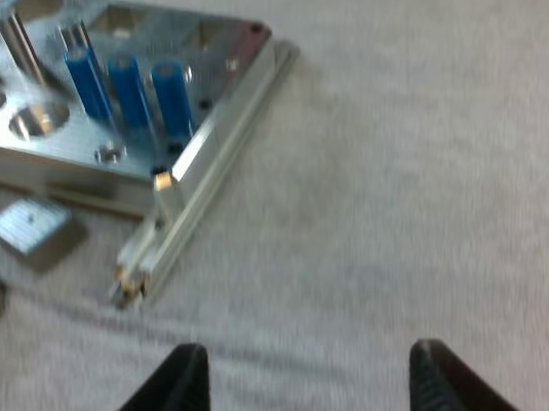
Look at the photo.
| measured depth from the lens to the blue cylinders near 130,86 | 39 centimetres |
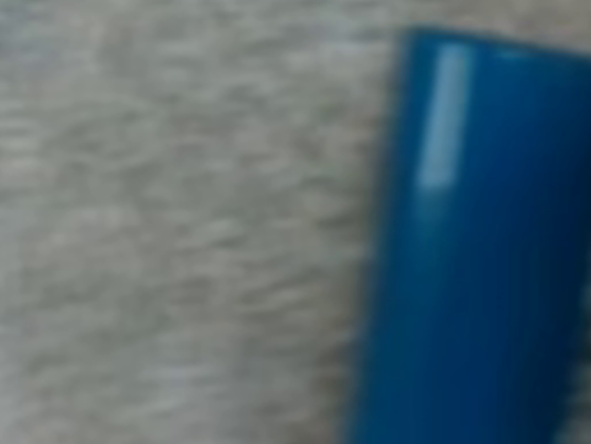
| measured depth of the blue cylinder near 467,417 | 11 centimetres |
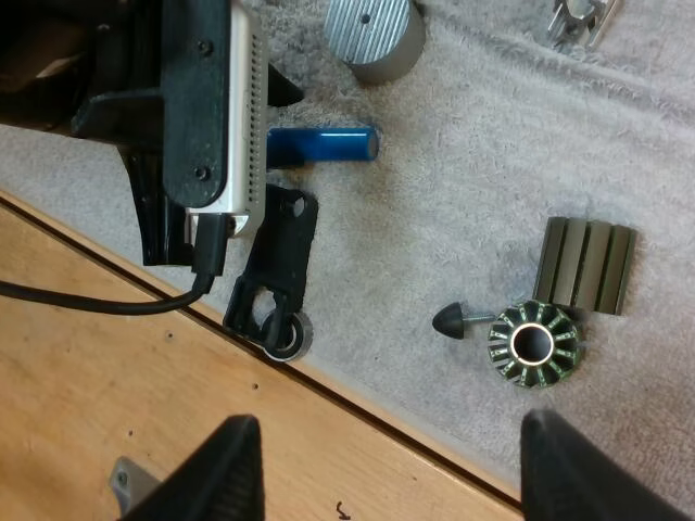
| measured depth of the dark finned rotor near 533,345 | 30 centimetres |
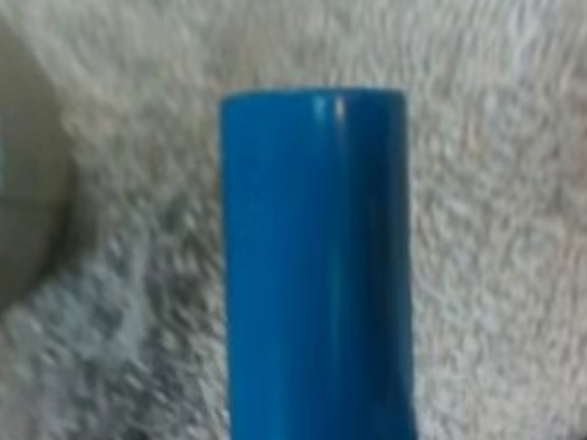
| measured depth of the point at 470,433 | 14 centimetres |
